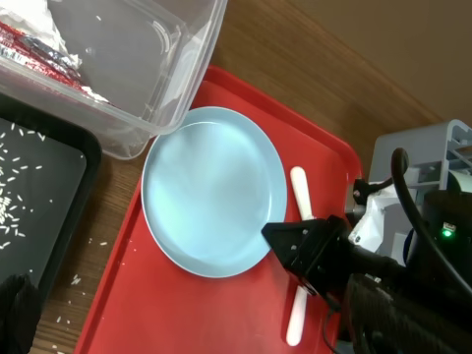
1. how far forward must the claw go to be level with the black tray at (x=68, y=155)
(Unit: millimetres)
Roughly 222 mm.
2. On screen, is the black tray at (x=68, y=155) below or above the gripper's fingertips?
Above.
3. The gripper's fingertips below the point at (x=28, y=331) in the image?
No.
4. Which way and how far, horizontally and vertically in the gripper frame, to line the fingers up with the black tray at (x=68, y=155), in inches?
4.8 in to the left, then 1.8 in down.
